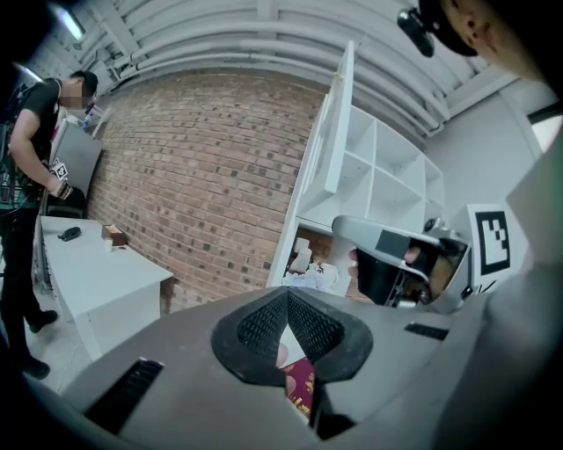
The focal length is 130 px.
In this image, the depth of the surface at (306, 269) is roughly 43.3 cm.
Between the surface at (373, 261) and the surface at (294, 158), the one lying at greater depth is the surface at (294, 158).
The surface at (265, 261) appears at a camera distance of 74.1 cm.
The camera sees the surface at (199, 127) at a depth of 72.3 cm.
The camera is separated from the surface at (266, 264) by 74.0 cm.
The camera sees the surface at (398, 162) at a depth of 70.6 cm.
